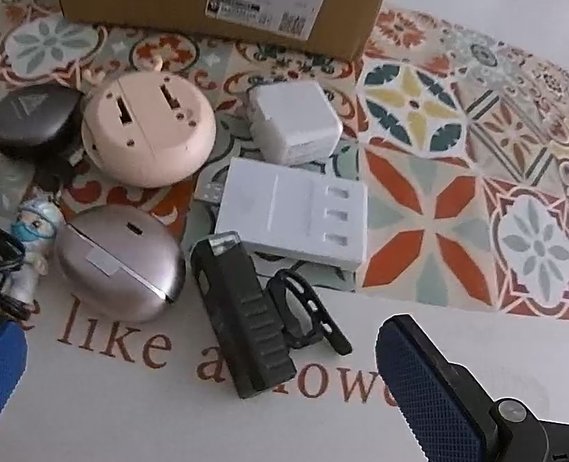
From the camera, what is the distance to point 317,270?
0.223 metres

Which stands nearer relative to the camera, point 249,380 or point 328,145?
point 249,380

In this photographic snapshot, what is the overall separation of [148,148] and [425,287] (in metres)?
0.165

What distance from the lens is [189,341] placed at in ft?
0.632

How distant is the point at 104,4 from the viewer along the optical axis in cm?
26.0

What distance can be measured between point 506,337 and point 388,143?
144 millimetres

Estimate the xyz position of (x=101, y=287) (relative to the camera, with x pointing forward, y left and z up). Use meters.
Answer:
(0.169, 0.077, -0.025)

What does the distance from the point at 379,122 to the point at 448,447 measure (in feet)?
0.775

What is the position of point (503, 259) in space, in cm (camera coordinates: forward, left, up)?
(24.9, -14.1, -2.0)

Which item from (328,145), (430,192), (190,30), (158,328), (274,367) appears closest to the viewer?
(274,367)

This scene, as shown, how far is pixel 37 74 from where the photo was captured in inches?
9.89

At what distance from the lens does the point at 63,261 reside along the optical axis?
17.3 cm

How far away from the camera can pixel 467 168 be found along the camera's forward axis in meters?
0.279

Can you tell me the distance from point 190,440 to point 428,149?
0.229 metres

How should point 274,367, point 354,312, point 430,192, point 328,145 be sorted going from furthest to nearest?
point 430,192 > point 328,145 > point 354,312 > point 274,367

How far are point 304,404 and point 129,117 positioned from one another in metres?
0.165

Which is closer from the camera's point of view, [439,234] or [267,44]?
[439,234]

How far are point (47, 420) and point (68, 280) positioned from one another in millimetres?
68

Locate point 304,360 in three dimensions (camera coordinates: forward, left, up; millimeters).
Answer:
(199, -11, -61)

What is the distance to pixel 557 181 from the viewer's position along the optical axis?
297 mm

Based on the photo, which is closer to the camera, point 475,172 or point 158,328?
point 158,328

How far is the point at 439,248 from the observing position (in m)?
0.243

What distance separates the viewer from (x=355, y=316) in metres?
0.215
